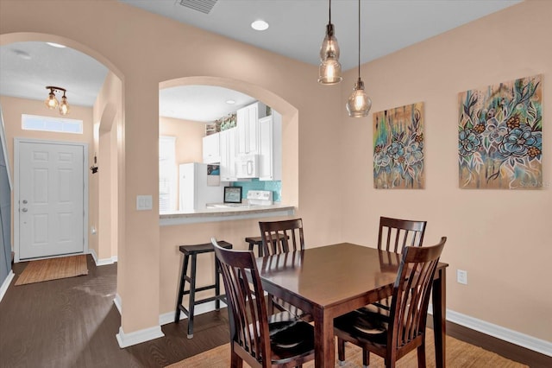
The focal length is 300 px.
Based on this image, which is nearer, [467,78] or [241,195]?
[467,78]

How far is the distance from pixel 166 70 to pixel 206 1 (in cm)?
65

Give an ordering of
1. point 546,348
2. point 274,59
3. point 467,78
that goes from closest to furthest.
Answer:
point 546,348 → point 467,78 → point 274,59

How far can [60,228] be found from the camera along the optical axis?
210 inches

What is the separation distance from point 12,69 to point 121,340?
3.63m

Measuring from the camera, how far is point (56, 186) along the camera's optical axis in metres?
5.33

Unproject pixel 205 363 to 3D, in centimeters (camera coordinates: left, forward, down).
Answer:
(50, 217, 129)

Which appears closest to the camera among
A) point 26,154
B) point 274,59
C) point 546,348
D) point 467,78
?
point 546,348

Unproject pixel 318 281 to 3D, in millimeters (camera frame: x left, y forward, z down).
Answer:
(-232, 1639, 527)

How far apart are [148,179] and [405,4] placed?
2541mm

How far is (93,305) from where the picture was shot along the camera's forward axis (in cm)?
323

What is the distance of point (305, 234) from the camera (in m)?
3.62

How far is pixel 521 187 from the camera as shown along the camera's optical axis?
2.41 m

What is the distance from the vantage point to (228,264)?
1.43 meters

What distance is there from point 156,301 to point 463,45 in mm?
3549

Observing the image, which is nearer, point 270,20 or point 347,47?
point 270,20

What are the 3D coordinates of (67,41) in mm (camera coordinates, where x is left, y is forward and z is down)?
(1526, 2209, -1039)

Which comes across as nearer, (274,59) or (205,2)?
(205,2)

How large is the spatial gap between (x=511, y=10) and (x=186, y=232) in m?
3.37

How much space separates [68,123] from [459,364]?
21.2 ft

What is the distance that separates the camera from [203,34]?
283cm

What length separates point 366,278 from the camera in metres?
1.67

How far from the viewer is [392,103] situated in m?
3.36
